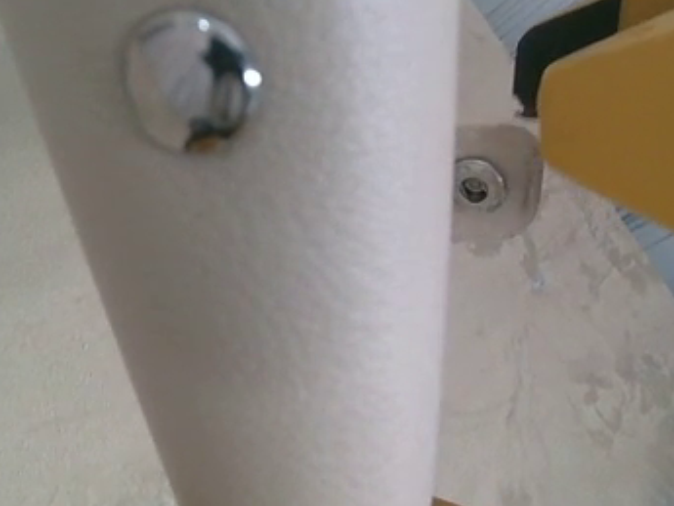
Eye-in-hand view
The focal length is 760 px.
is the surface at (637, 256) further away than 100 cm from cam Answer: Nope.
If you measured from the camera, would the shiny silver snap seen at (190, 83) or the surface at (667, 147) be closer? Answer in a sentence. Answer: The nearer one is the shiny silver snap seen at (190, 83).
I want the one farther from the camera, the surface at (669, 223) or the surface at (151, 501). Answer in a sentence. Answer: The surface at (151, 501) sits farther back.
Is the surface at (637, 32) farther from the camera than the surface at (592, 202)? Answer: Nope.
How far is the surface at (151, 501) to the shiny silver snap seen at (190, 83)? Answer in a sentence. Answer: That's roughly 25.3 cm.
Depth to the surface at (665, 114), please. Tell me briefly. Answer: Looks like 9.4 cm.
What is the Euclidean distance between the surface at (667, 147) and the surface at (637, 256)? Tell me briefly. Answer: About 56.2 cm.
